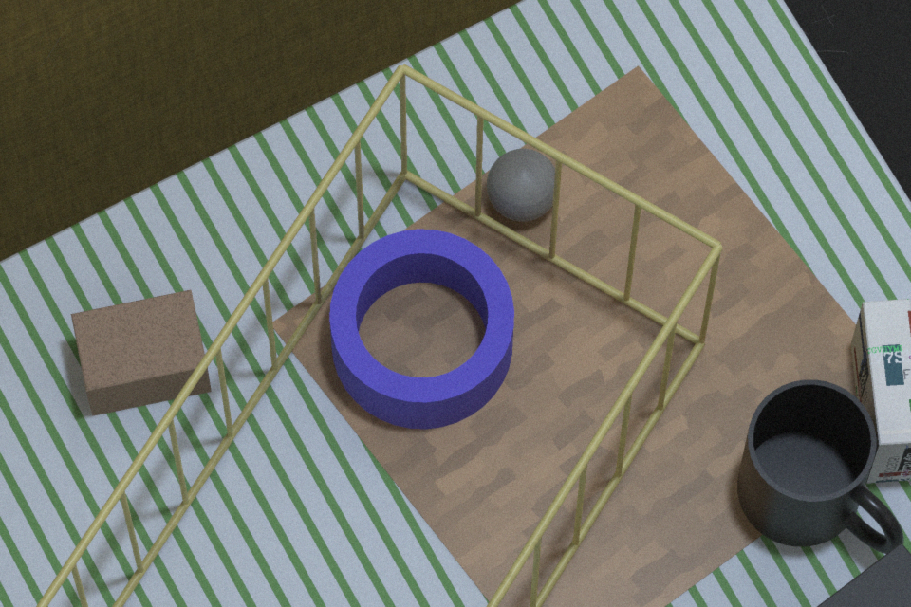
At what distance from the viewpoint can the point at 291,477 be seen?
2359 millimetres

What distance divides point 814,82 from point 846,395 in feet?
0.805

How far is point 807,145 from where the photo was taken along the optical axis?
2432mm

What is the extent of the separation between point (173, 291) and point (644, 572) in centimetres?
32.3

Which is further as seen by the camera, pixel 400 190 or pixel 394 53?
pixel 394 53

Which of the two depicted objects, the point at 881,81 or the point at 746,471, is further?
the point at 881,81

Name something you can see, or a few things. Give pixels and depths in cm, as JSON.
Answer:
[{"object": "box", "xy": [885, 383], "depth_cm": 230.3}]

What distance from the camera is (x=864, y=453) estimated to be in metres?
2.307

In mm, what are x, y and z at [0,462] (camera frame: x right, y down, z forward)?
(-263, 92, 2362)

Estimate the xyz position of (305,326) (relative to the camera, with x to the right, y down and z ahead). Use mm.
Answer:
(-88, 14, 2384)

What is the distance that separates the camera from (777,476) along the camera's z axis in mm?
2355

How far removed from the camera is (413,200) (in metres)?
2.419

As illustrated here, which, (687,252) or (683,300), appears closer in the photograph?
(683,300)

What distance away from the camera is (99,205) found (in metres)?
2.809

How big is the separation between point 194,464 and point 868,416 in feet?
1.284

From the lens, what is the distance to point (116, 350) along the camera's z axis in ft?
7.667

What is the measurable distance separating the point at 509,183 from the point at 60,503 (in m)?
0.319

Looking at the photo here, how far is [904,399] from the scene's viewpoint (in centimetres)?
230.0
